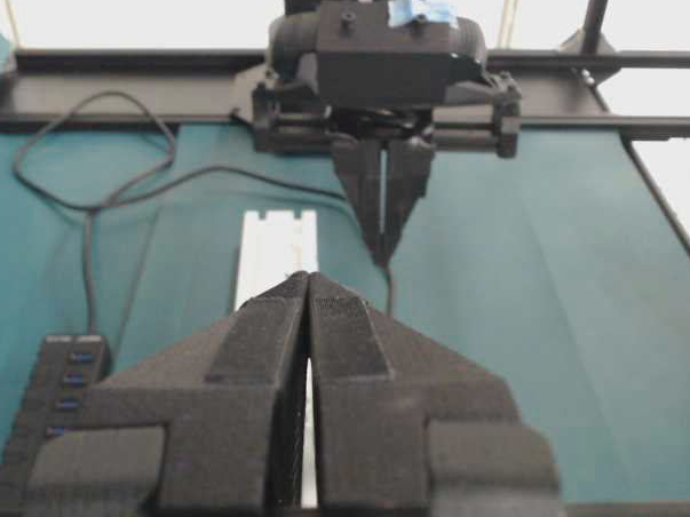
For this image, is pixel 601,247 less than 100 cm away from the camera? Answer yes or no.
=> Yes
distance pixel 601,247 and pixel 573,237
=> 2.4 cm
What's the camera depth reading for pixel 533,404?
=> 49.0 cm
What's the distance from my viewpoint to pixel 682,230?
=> 64.4 cm
